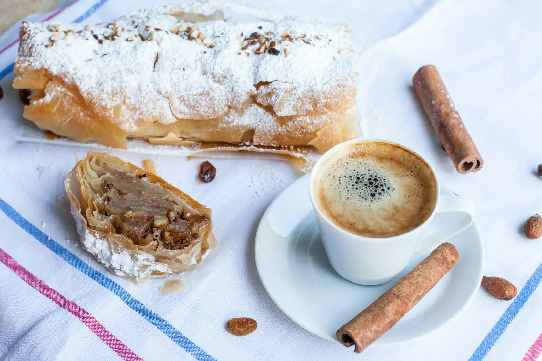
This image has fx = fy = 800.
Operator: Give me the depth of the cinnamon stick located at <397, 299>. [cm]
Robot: 41 centimeters
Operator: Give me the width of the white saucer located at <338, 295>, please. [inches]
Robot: 5 inches
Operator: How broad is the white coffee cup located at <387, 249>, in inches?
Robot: 3 inches
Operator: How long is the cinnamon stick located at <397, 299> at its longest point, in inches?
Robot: 3 inches
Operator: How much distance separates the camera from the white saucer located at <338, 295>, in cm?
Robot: 44 centimeters
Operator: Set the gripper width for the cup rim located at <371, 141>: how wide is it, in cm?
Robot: 7 centimeters
